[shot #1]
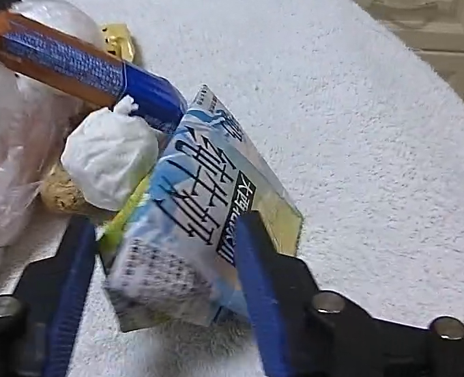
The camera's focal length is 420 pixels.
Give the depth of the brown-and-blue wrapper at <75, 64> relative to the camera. The distance between the lens and the brown-and-blue wrapper at <75, 64> is 13.9 centimeters.
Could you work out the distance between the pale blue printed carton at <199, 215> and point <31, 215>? The Euclidean distance from the pale blue printed carton at <199, 215> to point <31, 215> measures 9.3 centimeters.
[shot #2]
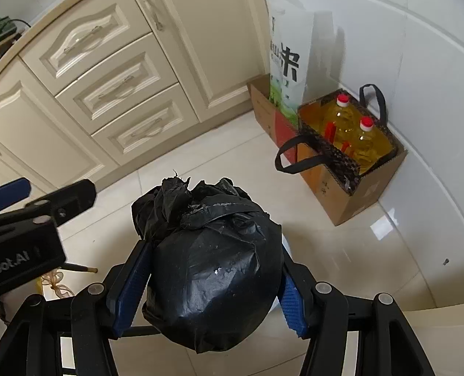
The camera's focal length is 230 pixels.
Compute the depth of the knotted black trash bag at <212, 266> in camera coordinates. The picture puts the knotted black trash bag at <212, 266> at a depth of 7.9 centimeters.
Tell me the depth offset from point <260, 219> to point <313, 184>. Subtracting the depth of point <260, 219> from that of point <313, 184> gives 60.3 centimeters.
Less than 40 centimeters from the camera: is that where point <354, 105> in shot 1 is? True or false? true
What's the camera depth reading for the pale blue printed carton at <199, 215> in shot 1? Relative to the camera, the pale blue printed carton at <199, 215> in shot 1 sits at a depth of 11.5 centimeters.
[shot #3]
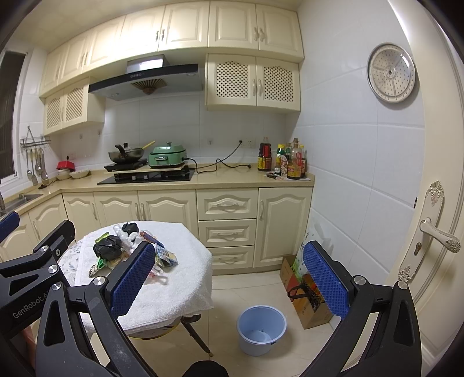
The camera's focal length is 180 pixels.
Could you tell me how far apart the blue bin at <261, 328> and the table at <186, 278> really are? From the blue bin at <261, 328> to the table at <186, 278> it is 69.9 centimeters.
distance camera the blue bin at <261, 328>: The blue bin at <261, 328> sits 76.9 centimeters from the camera.
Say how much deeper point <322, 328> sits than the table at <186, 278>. Depth-wise, point <322, 328> exceeds the table at <186, 278> by 31.7 centimeters.
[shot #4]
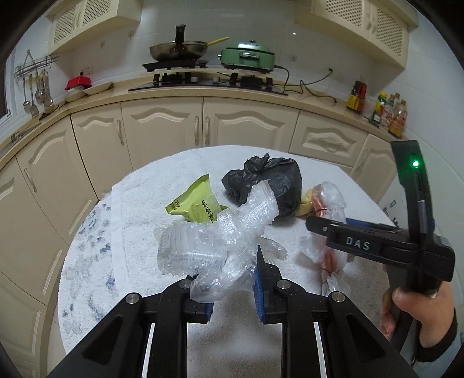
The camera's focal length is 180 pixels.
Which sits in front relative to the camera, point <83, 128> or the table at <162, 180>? In the depth comparison of point <83, 128> and the table at <162, 180>, the closer one is the table at <162, 180>.
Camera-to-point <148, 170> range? Point <148, 170> lies at roughly 36.4 centimeters from the camera.
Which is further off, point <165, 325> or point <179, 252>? When point <165, 325> and point <179, 252> are compared by camera distance, the farther is point <179, 252>.
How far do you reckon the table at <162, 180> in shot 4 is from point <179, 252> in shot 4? The actual distance between the table at <162, 180> in shot 4 and point <179, 252> in shot 4 is close to 27.4 centimeters.
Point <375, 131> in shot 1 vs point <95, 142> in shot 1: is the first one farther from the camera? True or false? true
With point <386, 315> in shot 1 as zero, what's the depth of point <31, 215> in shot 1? The difference in camera distance, point <31, 215> in shot 1 minus point <386, 315> in shot 1, is 3.2 centimeters.
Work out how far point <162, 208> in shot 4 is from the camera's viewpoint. Seen from the camera, point <162, 208> in shot 4 lies at a depth of 29.0 centimeters.
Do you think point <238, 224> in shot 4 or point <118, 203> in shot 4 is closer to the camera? When point <238, 224> in shot 4 and point <118, 203> in shot 4 are compared by distance to the camera, the closer is point <238, 224> in shot 4.
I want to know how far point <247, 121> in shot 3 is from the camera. From where the picture was taken, point <247, 121> in shot 3 is about 151.7 centimeters away.
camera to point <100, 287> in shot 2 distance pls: The distance between the lens and point <100, 287> in shot 2 is 6.6 centimeters.
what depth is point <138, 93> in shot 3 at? From the lens, point <138, 93> in shot 3 is about 122.4 centimeters away.
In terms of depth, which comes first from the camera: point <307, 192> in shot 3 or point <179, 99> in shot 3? Of point <307, 192> in shot 3 and point <179, 99> in shot 3, the camera is closer to point <307, 192> in shot 3.
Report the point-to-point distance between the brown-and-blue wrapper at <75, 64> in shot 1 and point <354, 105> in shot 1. A straight line from the brown-and-blue wrapper at <75, 64> in shot 1 to point <354, 105> in shot 1 would be 12.3 centimeters long.
